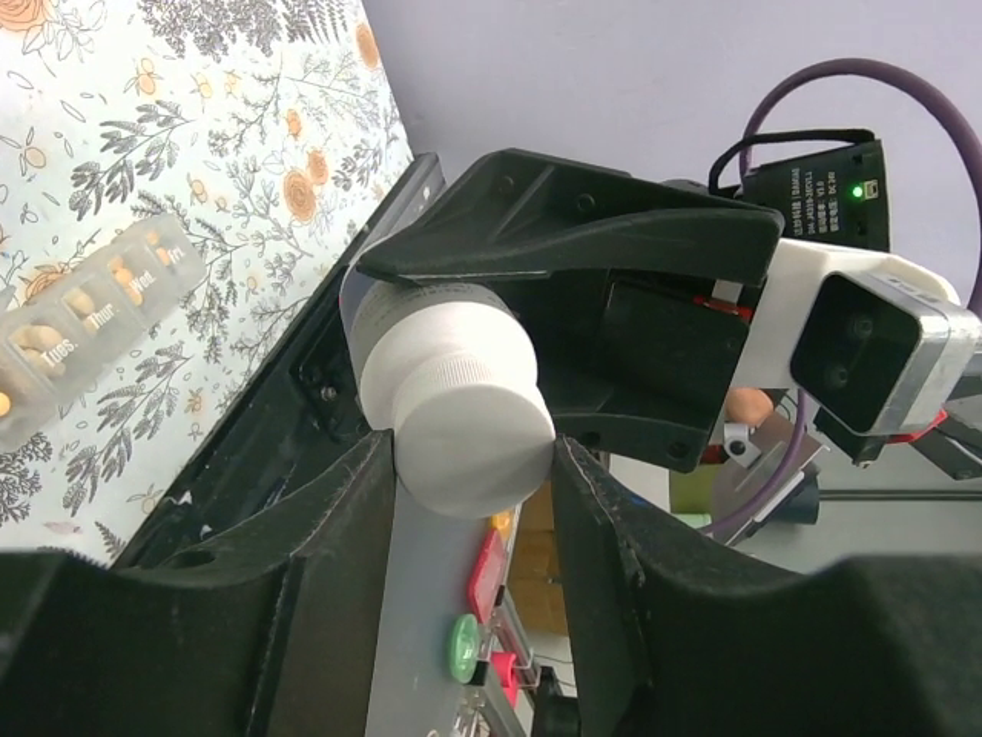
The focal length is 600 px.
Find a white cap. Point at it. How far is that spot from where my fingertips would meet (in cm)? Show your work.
Where the fingertips would meet: at (473, 447), depth ≈ 14.9 cm
White cap: at (448, 380), depth ≈ 13.6 cm
Ahead = object depth - fingertip depth = 13.6 - 14.9 = -1.3 cm
Right of the fingertips ≈ -0.5 cm
Down from the fingertips ≈ -1.7 cm
Straight-line distance = √(ahead² + right² + down²) = √((-1.3)² + (-0.5)² + (-1.7)²) = 2.2 cm
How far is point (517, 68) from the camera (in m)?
0.630
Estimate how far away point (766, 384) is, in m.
0.218
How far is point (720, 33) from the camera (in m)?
0.571
